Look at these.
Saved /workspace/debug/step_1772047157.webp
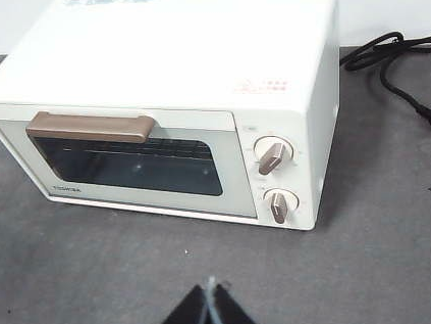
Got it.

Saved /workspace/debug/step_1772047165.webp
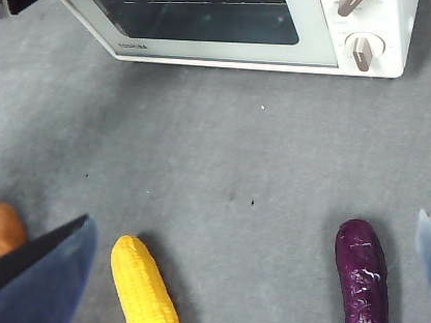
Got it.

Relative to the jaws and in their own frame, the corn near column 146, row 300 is 10 cm left, 22 cm down and 22 cm forward.
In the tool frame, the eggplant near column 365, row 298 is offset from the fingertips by 8 cm right, 18 cm down and 18 cm forward.
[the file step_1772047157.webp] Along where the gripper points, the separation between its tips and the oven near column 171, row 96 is 31 cm.
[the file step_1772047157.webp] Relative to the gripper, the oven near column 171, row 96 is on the left.
